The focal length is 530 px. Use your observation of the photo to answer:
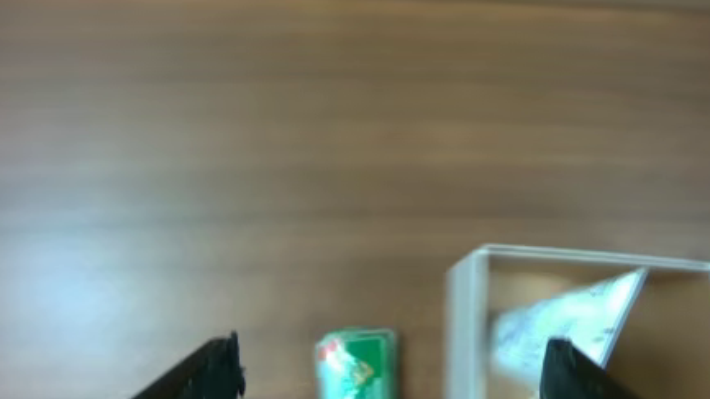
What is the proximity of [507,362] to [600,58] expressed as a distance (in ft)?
1.145

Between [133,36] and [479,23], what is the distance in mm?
346

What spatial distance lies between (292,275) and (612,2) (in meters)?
0.427

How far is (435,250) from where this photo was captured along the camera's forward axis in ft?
1.555

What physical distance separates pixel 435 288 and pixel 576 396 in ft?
1.295

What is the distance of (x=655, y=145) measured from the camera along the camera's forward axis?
19.69 inches

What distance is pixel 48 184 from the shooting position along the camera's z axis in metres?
0.491

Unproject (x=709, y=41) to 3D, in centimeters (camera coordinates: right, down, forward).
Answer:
(37.9, -16.8, 53.1)

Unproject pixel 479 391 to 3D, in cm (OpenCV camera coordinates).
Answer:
(8.2, 12.5, 34.8)

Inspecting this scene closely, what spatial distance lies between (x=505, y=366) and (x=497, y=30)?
34.5 cm

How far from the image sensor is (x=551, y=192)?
488mm

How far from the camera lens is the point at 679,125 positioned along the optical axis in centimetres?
50.6

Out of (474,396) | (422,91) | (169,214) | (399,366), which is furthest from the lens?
(422,91)

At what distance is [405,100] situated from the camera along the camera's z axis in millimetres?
513

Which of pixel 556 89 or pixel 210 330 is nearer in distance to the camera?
pixel 210 330

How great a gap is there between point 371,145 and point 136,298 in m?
0.241

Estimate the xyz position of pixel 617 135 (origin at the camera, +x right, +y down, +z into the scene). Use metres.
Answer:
(0.259, -0.063, 0.503)

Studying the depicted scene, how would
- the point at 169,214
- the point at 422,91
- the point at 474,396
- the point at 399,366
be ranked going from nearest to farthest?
the point at 474,396, the point at 399,366, the point at 169,214, the point at 422,91

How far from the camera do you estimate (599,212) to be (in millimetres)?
483

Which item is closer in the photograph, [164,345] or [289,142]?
[164,345]

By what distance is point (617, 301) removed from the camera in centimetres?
26.9

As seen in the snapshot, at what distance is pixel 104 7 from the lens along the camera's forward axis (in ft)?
1.770

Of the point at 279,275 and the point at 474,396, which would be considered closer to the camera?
the point at 474,396
